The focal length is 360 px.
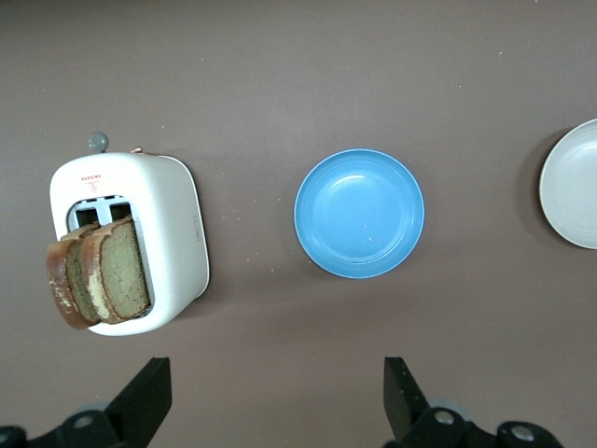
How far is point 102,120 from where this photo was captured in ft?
1.867

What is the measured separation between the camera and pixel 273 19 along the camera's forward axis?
0.544 metres

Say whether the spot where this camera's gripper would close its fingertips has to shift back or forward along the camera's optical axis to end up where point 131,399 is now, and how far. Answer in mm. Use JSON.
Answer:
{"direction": "back", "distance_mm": 48}

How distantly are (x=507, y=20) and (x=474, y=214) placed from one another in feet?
0.965

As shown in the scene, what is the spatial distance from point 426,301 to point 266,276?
10.52 inches

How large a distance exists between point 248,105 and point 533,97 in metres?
0.438

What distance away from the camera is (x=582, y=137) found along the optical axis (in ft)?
1.791

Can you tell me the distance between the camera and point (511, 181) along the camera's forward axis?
56.6 centimetres

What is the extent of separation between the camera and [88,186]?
0.420 m

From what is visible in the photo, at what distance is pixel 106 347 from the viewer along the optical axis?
618 mm

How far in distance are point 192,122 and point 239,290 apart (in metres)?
0.280

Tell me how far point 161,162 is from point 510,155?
52.1 cm

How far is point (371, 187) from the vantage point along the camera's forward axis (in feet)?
1.852

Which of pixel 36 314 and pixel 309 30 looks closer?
pixel 309 30

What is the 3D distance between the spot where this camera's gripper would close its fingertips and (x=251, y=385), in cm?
50.6

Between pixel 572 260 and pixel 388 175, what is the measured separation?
33.3cm

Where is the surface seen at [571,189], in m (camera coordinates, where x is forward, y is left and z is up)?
(0.546, -0.411, 0.058)

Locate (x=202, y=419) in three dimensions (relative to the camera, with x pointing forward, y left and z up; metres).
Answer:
(0.629, 0.173, -0.336)

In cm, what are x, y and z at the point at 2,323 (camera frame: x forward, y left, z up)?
(61.7, 51.4, -16.4)

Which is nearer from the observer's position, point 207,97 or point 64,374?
point 207,97

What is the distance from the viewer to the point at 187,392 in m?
0.624

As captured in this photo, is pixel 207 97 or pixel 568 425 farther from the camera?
pixel 568 425

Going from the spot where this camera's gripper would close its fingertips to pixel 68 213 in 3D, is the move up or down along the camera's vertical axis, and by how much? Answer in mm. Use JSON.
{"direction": "up", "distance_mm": 80}

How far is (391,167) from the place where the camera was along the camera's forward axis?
1.809 ft

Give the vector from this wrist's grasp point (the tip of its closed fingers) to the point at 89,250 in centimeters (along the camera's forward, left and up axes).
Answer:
(20.1, 20.6, 3.9)
